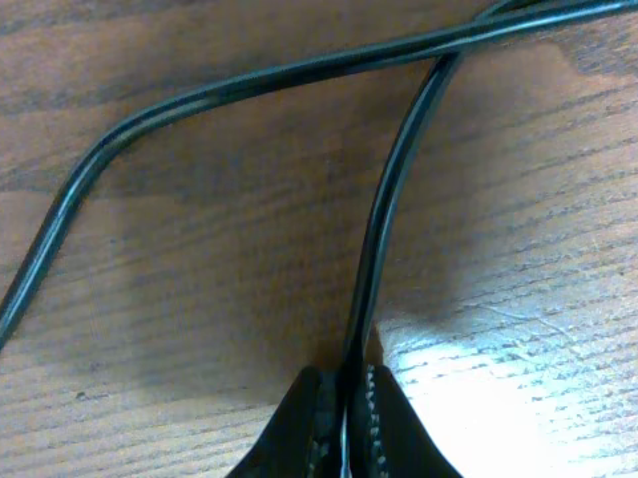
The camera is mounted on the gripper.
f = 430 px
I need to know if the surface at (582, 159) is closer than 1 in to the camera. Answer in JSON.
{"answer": false}

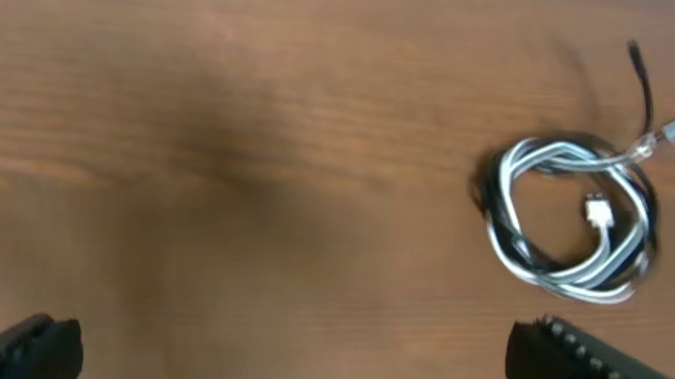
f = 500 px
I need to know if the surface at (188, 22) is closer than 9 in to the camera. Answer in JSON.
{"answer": false}

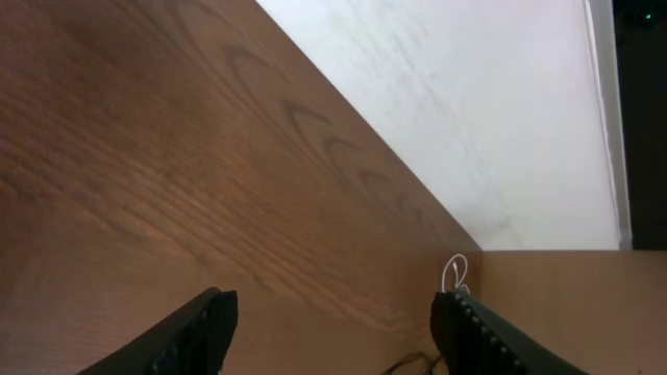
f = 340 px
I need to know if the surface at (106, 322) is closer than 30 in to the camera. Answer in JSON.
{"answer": true}

